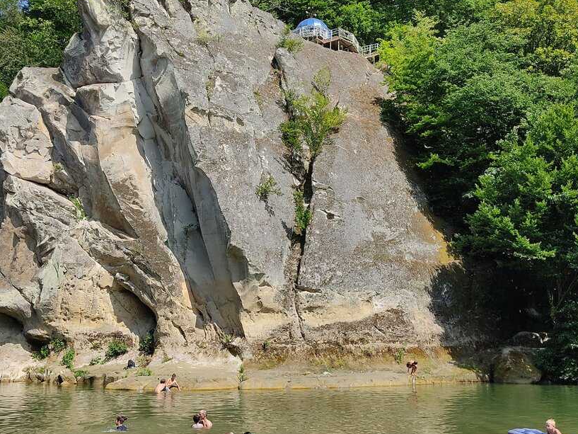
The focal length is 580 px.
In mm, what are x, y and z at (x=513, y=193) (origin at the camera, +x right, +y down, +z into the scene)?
(9837, -1001, 26428)

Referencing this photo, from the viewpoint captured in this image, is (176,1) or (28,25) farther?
(28,25)

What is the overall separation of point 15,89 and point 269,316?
20.3 m

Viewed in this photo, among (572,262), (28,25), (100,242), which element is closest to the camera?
(572,262)

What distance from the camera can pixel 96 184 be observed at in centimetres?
3006

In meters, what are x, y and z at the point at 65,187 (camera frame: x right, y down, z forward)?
(-12.31, -1.63, 31.52)

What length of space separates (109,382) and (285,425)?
11.8 metres

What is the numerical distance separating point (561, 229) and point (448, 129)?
29.7 ft

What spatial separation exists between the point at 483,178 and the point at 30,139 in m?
24.0

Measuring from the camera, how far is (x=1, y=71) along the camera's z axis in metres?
41.2

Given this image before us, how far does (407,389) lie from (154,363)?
11.4m

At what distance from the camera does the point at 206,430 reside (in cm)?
1487

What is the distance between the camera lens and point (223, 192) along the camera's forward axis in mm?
27201

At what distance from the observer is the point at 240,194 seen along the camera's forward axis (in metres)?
27.6

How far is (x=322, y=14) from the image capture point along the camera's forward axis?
46.5 metres

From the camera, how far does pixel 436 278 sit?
29.0m

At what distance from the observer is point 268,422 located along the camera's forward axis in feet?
52.7

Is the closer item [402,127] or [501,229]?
[501,229]

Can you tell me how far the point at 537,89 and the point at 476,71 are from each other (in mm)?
3206

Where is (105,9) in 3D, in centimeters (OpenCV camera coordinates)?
(-998, -1121, 3155)

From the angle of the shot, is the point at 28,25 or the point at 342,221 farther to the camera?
the point at 28,25

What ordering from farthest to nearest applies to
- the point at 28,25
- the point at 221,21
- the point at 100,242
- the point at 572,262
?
the point at 28,25 → the point at 221,21 → the point at 100,242 → the point at 572,262

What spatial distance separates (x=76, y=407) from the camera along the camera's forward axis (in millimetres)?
19011
